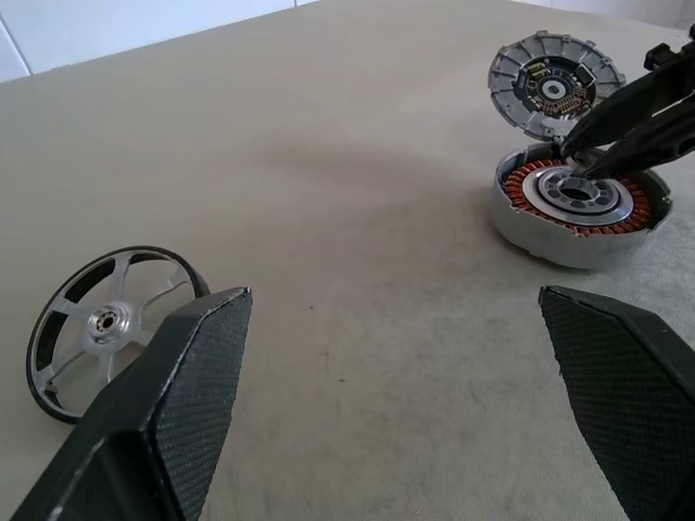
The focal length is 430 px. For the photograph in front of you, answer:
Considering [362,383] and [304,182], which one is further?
[304,182]

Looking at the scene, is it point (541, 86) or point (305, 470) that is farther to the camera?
point (541, 86)

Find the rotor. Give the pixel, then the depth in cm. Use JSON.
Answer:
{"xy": [101, 327], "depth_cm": 19.1}

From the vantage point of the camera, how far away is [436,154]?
32.5cm

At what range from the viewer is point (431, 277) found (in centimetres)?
23.8

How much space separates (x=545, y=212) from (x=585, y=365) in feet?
0.571

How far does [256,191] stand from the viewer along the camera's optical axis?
30.3 centimetres

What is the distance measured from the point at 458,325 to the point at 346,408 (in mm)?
71

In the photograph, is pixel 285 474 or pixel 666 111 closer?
pixel 285 474

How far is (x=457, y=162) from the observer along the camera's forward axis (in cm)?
31.7

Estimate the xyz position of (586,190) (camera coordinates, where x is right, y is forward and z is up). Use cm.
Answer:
(14.0, 24.8, 4.4)

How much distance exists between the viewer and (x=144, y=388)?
61 millimetres

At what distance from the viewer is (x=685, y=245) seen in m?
0.256

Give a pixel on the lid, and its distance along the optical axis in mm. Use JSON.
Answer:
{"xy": [556, 85], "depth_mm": 280}

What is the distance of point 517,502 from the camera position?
0.512ft

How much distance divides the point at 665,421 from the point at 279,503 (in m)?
0.138

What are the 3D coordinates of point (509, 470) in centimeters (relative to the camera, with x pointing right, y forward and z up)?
(6.2, 16.4, -8.1)

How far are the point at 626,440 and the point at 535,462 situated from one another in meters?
0.109

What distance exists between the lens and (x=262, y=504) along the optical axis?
159 millimetres
